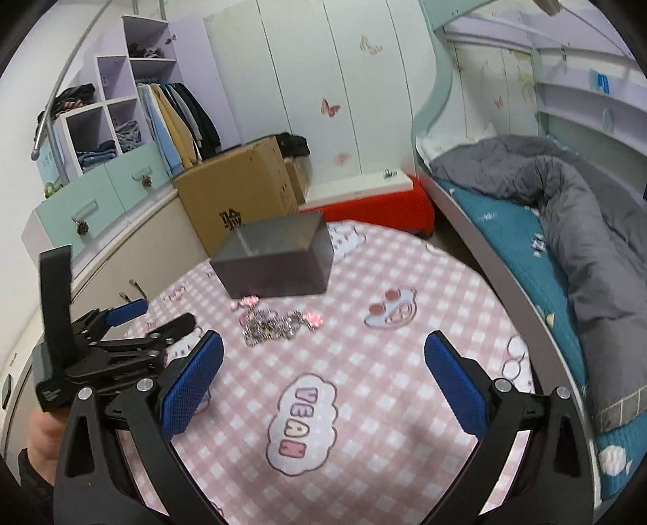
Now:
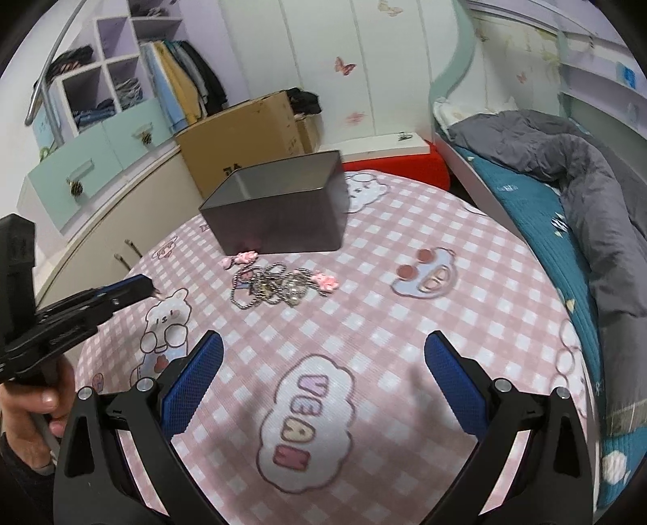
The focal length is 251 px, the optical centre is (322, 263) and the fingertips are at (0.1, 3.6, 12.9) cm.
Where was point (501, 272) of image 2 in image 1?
[455, 302]
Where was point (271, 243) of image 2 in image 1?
[270, 290]
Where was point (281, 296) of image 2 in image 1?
[280, 332]
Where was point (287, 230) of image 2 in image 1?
[283, 280]
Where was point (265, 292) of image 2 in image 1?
[267, 329]
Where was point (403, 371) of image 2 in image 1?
[373, 382]
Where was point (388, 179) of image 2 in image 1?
[365, 230]
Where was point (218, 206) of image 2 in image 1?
[225, 260]
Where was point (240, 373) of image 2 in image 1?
[251, 390]
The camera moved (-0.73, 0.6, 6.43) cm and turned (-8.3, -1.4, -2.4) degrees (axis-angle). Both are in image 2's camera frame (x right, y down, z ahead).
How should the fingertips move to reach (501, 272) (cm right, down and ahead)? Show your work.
Same point in image 1: (455, 302)
Lens distortion: too large to triangulate
Depth ≈ 17.6 cm
Right of the camera ≈ 15.4 cm
Down from the camera ≈ 0.8 cm
Offset = (right, down, depth) - fingertips = (15.4, 0.8, 17.6) - (0.1, 3.6, 12.9) = (15.3, -2.8, 4.7) cm
Between the fingers? no
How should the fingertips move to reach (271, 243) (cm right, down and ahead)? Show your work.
Same point in image 1: (270, 290)
Lens distortion: small
Without the rotation = (270, 290) rotated by (8.3, 1.4, 2.4) degrees = (276, 251)
Parallax in y = 251 - 243 = 8 px, too small to triangulate
Depth ≈ 25.3 cm
Right of the camera = (x - centre x) · depth / focal length = (271 - 322) · 25.3 / 251 = -5.1 cm
Down from the camera = (y - centre y) · depth / focal length = (243 - 263) · 25.3 / 251 = -2.0 cm
Offset = (right, down, depth) - fingertips = (-5.1, -2.0, 25.3) - (0.1, 3.6, 12.9) = (-5.2, -5.6, 12.4) cm
Between the fingers? no
